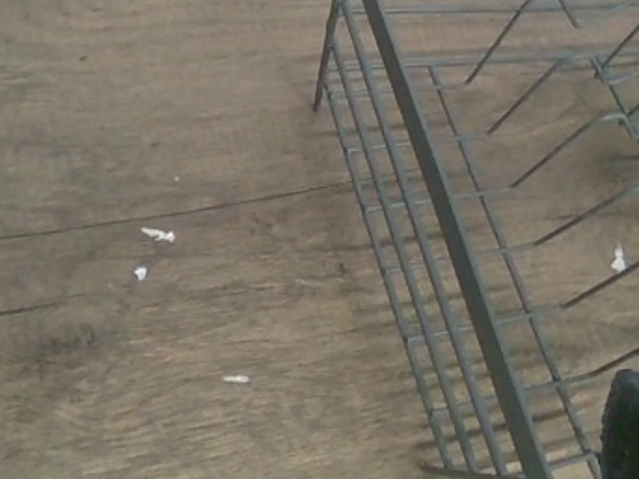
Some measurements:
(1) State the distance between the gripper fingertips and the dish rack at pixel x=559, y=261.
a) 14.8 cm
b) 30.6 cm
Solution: b)
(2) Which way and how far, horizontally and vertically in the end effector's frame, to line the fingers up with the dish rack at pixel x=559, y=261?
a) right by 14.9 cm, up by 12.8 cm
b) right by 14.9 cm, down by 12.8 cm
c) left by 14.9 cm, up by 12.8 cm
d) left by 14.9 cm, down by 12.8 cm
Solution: b)
